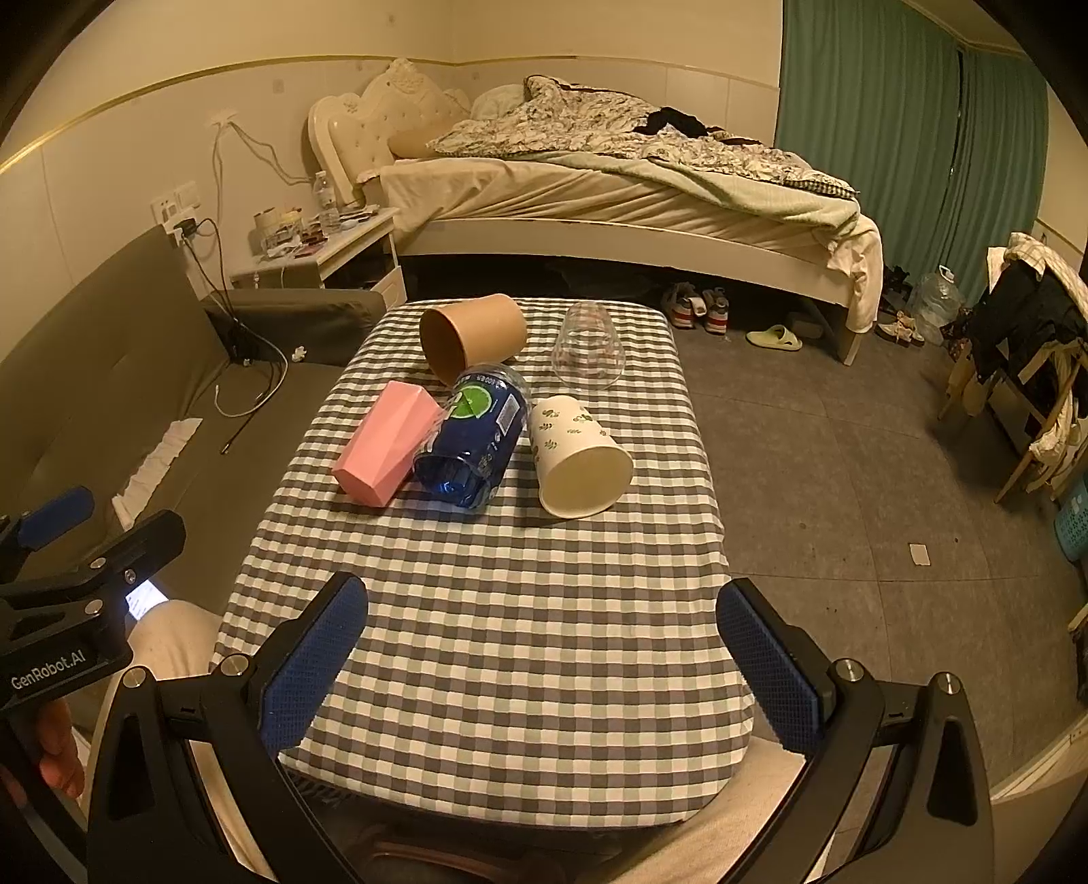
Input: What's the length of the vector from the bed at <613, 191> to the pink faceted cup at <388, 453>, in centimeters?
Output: 124.4 centimeters
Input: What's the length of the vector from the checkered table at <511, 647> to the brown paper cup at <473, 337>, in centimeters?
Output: 27.4 centimeters
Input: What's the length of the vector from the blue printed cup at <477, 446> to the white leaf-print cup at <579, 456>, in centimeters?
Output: 7.4 centimeters
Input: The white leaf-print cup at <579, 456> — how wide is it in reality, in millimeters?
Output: 64 millimeters
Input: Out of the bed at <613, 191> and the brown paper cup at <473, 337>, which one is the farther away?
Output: the bed
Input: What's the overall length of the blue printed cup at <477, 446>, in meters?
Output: 0.122 meters
